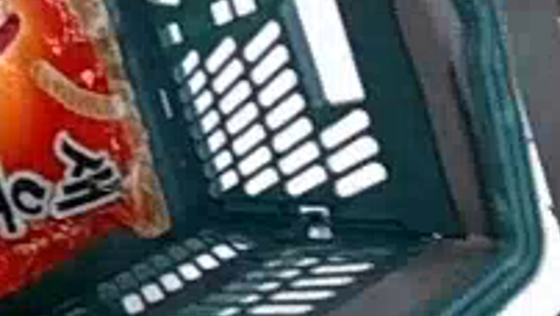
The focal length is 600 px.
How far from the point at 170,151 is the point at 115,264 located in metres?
0.059

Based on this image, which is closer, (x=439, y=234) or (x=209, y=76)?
(x=439, y=234)

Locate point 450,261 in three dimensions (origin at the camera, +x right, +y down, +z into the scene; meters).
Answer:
(0.046, 0.028, 0.180)

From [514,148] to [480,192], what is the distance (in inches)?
0.61

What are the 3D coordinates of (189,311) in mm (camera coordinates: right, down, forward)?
(-30, 50, 198)

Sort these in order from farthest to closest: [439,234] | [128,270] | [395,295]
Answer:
[128,270]
[439,234]
[395,295]

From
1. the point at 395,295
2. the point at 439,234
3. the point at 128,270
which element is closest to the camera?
the point at 395,295

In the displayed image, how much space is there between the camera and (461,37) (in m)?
0.171

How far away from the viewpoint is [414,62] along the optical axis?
176 mm

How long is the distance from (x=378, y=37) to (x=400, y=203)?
0.055 m

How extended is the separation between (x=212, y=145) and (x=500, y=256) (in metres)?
0.139

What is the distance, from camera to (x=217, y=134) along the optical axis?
0.891 feet

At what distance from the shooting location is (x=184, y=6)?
0.847 ft

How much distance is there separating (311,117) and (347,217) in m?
0.038

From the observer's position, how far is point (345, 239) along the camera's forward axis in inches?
8.80

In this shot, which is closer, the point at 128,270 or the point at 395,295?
the point at 395,295

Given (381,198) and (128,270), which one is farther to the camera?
(128,270)

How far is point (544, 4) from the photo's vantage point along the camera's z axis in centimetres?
205.4

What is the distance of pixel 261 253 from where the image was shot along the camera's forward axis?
23.6cm

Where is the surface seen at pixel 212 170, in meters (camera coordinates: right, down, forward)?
(-0.033, 0.006, 0.283)

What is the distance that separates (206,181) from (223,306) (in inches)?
3.94

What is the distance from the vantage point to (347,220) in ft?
0.746

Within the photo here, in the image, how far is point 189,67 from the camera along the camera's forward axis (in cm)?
27.0
